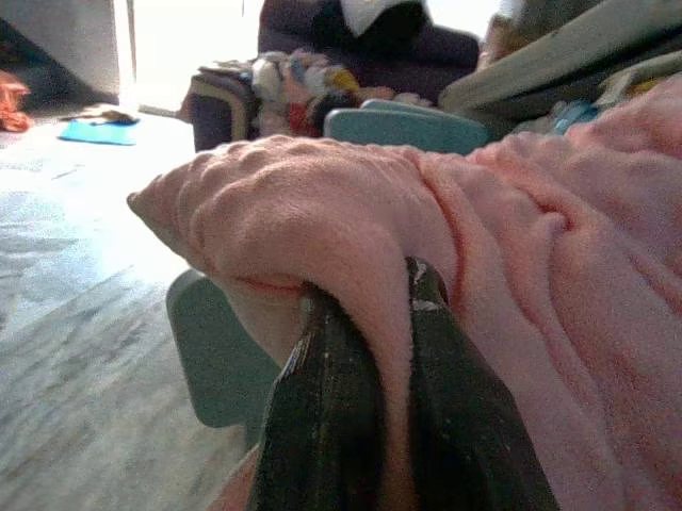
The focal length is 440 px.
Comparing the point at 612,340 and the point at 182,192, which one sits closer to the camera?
the point at 612,340

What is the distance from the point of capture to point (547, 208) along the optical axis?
0.14 meters

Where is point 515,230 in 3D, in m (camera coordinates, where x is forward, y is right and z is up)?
(0.121, 0.047, 0.006)

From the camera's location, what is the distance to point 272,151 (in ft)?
0.39

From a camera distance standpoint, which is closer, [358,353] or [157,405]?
[358,353]

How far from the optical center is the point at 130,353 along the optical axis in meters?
1.06

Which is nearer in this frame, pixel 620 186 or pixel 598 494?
pixel 598 494

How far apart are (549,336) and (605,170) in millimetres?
71

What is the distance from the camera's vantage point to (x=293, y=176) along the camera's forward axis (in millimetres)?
93

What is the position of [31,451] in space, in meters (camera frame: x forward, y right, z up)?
(0.828, -0.612, -0.385)

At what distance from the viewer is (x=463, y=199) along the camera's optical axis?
122 millimetres

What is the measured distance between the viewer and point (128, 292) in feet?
4.06

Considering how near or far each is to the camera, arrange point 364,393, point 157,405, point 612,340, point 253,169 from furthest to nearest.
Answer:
point 157,405 > point 253,169 > point 612,340 > point 364,393

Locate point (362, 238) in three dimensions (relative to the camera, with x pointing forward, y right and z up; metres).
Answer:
(0.075, 0.003, 0.002)

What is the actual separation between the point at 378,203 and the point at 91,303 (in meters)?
1.30

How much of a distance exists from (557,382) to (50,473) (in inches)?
39.79

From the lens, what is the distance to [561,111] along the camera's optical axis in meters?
1.03

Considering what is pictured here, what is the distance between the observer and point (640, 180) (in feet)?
0.43

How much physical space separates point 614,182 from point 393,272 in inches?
4.00

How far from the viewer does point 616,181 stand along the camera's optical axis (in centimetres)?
13.5

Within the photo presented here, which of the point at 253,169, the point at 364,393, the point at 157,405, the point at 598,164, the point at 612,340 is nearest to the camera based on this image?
the point at 364,393

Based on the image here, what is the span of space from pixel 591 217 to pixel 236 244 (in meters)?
0.10
